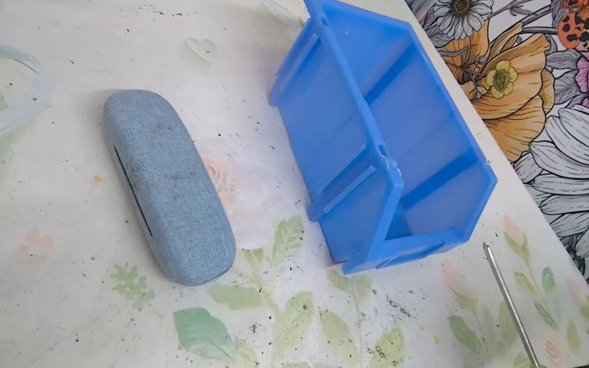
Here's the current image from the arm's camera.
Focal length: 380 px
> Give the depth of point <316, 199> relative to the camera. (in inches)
Estimated at 14.9 inches.
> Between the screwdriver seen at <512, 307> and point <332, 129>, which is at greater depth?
That's the screwdriver seen at <512, 307>.
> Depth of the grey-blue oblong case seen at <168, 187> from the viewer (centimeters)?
28.6 centimeters from the camera.
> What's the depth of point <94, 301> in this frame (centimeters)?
Estimated at 25.9 centimeters.
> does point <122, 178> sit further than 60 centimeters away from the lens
No.
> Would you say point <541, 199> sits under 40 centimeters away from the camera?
No.
